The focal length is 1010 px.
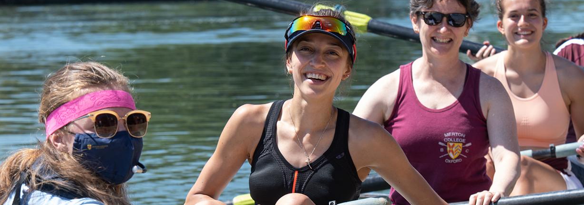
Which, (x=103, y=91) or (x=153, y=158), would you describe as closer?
(x=103, y=91)

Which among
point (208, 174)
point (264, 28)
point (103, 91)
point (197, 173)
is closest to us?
point (103, 91)

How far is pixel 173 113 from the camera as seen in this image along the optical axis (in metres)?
11.8

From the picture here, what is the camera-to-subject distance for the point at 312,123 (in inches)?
144

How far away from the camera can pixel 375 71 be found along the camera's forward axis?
15711mm

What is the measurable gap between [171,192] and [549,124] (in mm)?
3367

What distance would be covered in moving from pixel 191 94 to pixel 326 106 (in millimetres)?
9962

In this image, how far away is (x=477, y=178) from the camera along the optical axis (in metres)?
4.61

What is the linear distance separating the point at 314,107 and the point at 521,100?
1952mm

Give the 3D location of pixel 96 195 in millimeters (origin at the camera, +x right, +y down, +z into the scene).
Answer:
(-460, 219, 2412)

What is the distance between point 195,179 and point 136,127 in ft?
18.0

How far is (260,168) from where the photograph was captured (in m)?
3.70

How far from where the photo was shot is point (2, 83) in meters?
15.3

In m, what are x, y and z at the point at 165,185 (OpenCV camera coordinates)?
(-0.99, 0.64, 7.96)

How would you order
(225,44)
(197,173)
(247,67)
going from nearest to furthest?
(197,173)
(247,67)
(225,44)

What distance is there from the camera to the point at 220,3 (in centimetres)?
3884

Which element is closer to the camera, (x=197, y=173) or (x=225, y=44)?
(x=197, y=173)

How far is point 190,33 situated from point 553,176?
1963 cm

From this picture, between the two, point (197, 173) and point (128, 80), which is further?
point (197, 173)

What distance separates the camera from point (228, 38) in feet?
75.2

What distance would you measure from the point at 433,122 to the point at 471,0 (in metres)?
0.57

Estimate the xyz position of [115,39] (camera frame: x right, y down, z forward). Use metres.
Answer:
(-3.87, -1.38, 22.55)

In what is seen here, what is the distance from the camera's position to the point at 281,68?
17022 mm
